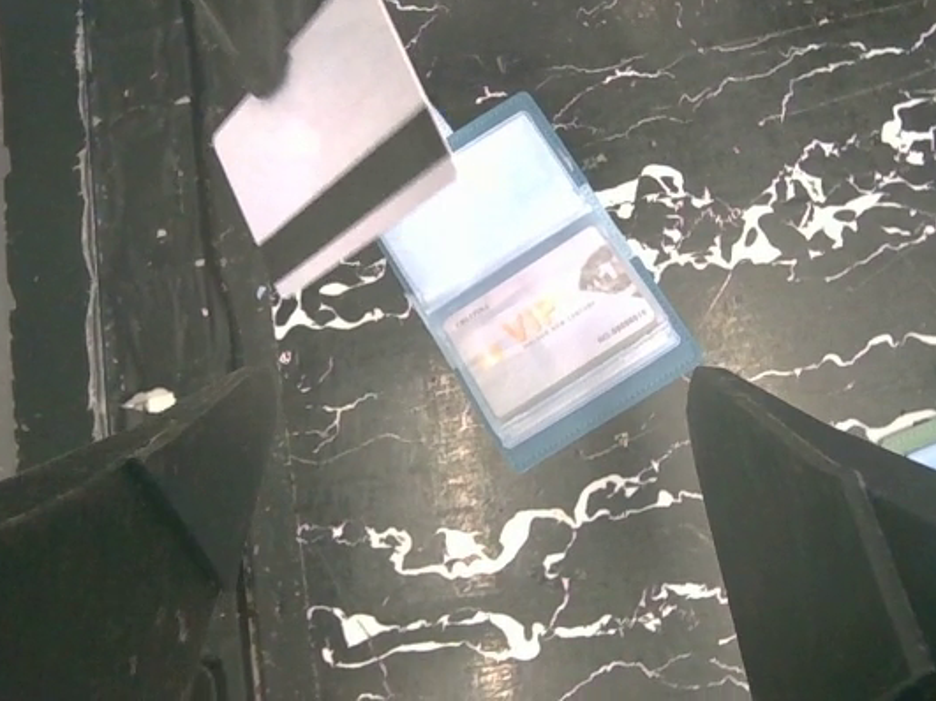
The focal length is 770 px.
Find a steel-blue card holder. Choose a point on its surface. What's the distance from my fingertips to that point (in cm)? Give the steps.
Where the fingertips would meet: at (479, 384), depth ≈ 14.9 cm
Steel-blue card holder: at (522, 208), depth ≈ 36.9 cm
Forward = object depth - fingertip depth = 36.9 - 14.9 = 22.0 cm
Right of the fingertips ≈ 1.8 cm
Down from the fingertips ≈ -5.6 cm
Distance = sqrt(forward^2 + right^2 + down^2) = sqrt(22.0^2 + 1.8^2 + (-5.6)^2) = 22.8 cm
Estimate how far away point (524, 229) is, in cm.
36.7
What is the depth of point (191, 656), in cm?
10.8
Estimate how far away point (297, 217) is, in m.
0.209
